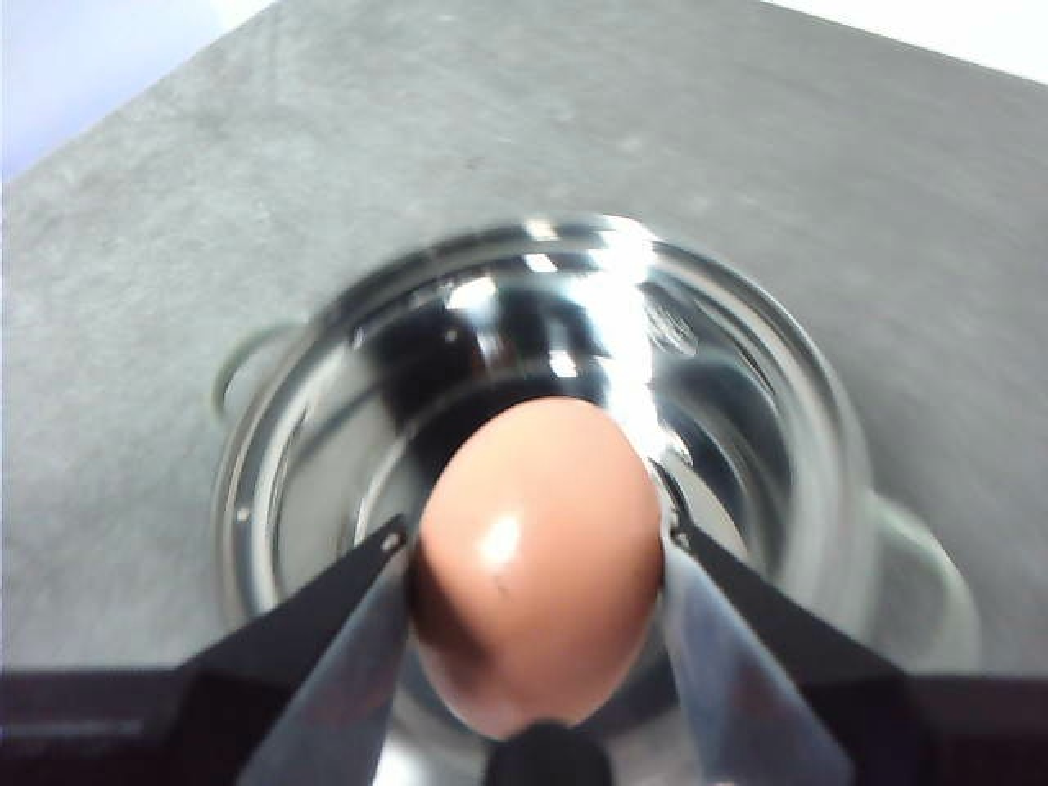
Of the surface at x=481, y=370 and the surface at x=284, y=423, the surface at x=284, y=423 is higher.
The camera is 37.4 cm above the table.
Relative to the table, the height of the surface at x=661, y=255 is 14.0 cm.
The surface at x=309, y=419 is 11.2 cm above the table.
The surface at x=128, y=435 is 0.0 cm above the table.
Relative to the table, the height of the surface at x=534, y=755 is 29.1 cm.
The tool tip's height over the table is 24.8 cm.
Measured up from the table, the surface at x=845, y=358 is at 0.0 cm.
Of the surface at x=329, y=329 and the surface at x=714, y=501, the surface at x=329, y=329 is higher.
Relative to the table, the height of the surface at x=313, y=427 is 10.9 cm.
